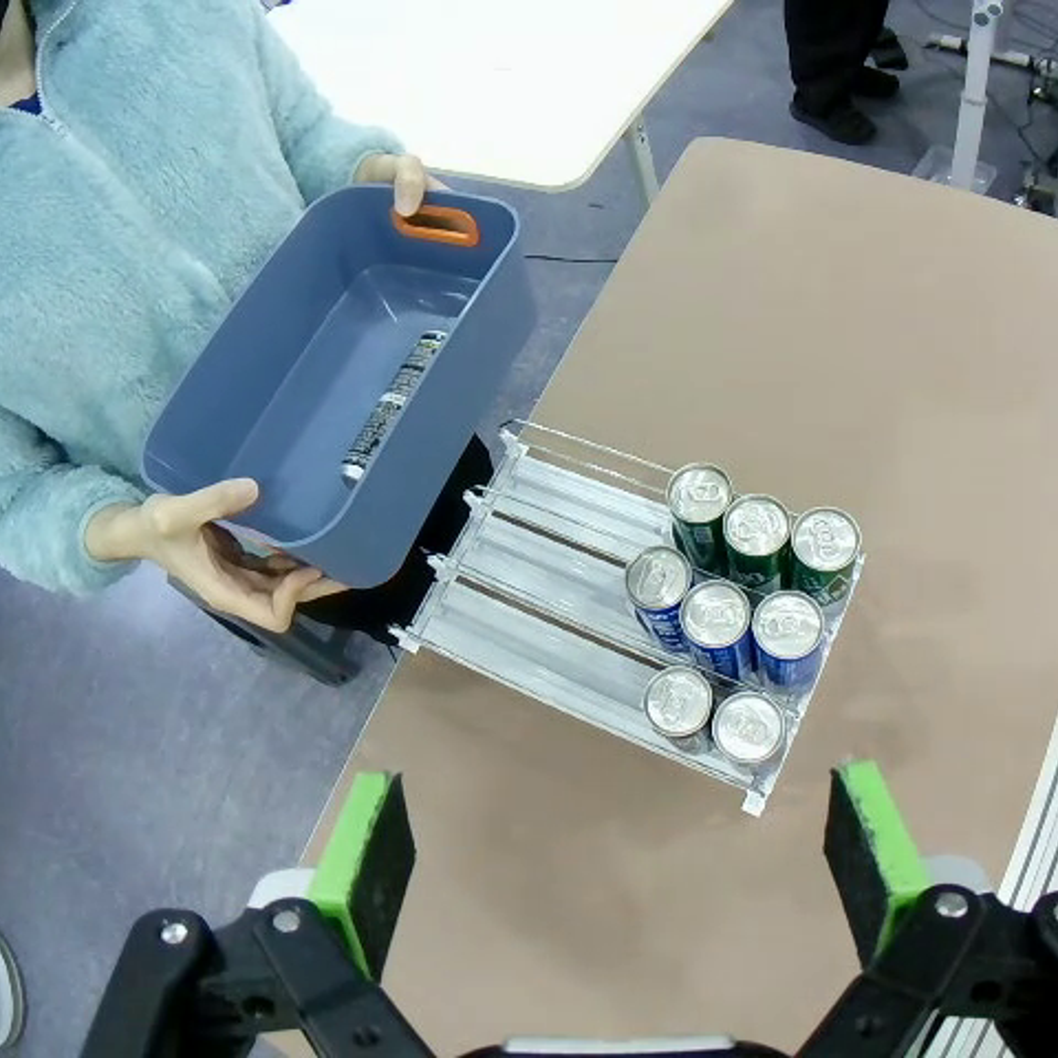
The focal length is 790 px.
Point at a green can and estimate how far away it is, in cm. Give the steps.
Location: (825, 530)
Opposite edges: (792, 558), (858, 558)
Size in pixels = 858 - 792 = 66 px
True size: about 5.0 cm
Depth = focal length * true size / size in pixels = 790 * 5.0 / 66 = 59.8 cm
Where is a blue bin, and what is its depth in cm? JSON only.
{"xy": [281, 391], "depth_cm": 59.3}
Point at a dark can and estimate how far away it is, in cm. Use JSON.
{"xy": [657, 574], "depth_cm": 59.3}
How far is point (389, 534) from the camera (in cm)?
49.6
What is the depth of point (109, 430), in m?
0.554
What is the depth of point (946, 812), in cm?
60.9
